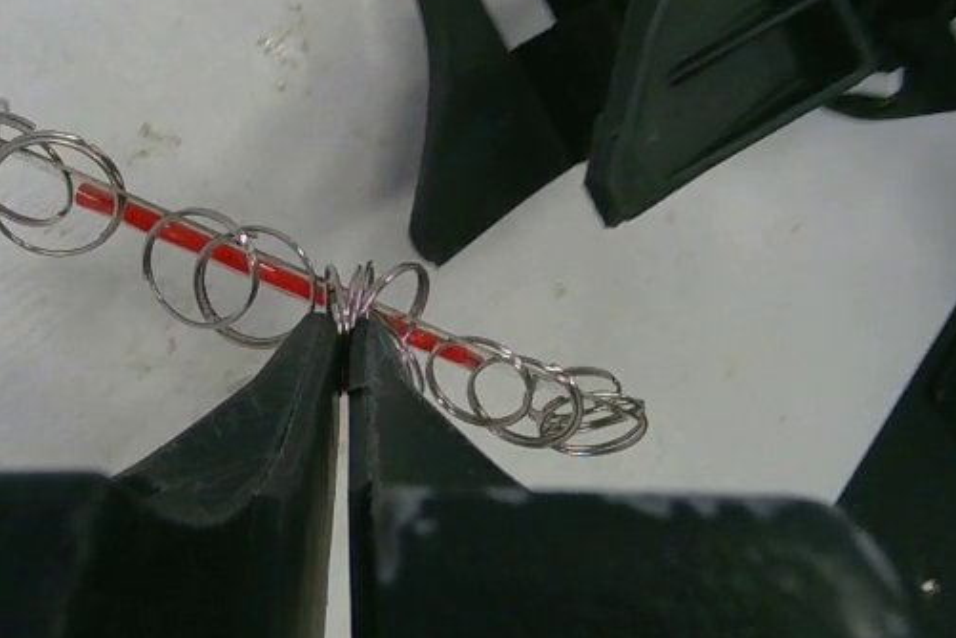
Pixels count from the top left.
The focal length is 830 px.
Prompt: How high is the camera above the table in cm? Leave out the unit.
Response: 30.1

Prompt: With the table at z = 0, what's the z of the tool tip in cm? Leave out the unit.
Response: 16.3

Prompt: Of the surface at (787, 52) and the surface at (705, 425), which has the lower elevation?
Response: surface at (705, 425)

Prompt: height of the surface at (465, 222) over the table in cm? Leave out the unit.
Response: 6.7

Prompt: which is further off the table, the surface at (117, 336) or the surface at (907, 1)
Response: surface at (907, 1)

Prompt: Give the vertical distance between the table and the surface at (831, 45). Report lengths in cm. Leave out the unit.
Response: 16.9

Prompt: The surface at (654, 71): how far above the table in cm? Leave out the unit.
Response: 15.7

